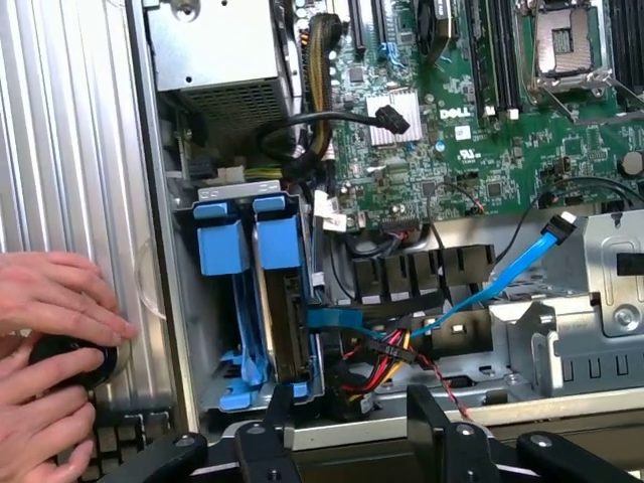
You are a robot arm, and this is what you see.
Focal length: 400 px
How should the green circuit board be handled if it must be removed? It should be held by its edges, with static precautions taken and all cables disconnected first.
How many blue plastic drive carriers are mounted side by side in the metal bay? There are two blue plastic drive carriers in the bay.
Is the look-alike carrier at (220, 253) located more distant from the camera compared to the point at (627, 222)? No
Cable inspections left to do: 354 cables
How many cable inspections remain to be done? There are 354 cables left to inspect.
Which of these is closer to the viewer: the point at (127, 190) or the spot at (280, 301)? The spot at (280, 301)
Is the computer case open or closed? Open, with the interior exposed
